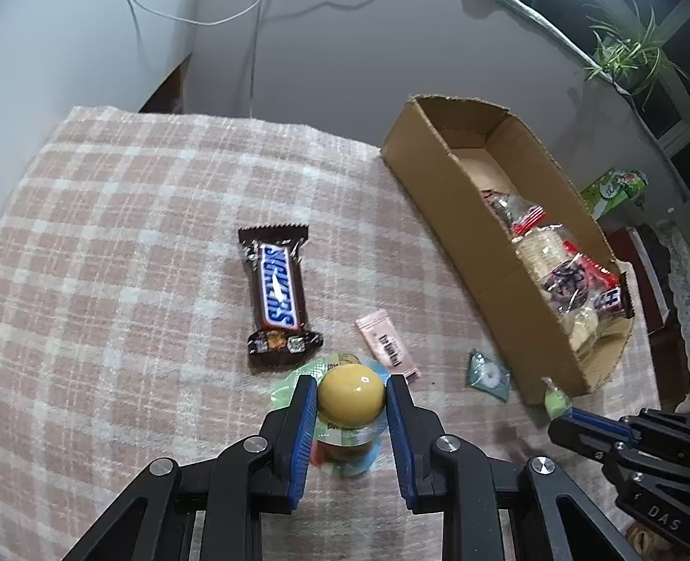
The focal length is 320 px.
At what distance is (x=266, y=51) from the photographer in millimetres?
494

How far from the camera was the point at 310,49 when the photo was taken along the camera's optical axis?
1.628 ft

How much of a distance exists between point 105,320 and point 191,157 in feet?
0.42

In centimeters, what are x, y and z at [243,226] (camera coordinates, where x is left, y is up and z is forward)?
(6.4, 3.5, 19.2)

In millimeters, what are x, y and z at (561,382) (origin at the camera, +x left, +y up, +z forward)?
(-145, -66, 167)

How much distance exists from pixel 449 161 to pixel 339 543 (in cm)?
24.2

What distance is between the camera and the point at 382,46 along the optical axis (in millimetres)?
486

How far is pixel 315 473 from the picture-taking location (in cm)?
14.2

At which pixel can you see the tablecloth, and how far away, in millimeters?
[127, 280], 154 millimeters

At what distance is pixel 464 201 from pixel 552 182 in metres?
0.17

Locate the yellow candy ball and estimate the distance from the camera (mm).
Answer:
(351,393), 112 mm

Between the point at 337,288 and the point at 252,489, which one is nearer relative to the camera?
the point at 252,489

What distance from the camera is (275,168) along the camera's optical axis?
21.8 cm

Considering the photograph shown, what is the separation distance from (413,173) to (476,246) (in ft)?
0.25

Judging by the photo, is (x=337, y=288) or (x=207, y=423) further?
(x=337, y=288)

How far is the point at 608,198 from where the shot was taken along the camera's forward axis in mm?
660

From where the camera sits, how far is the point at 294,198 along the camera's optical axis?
212 mm

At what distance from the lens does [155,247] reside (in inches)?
6.59

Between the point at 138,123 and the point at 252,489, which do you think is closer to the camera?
the point at 252,489
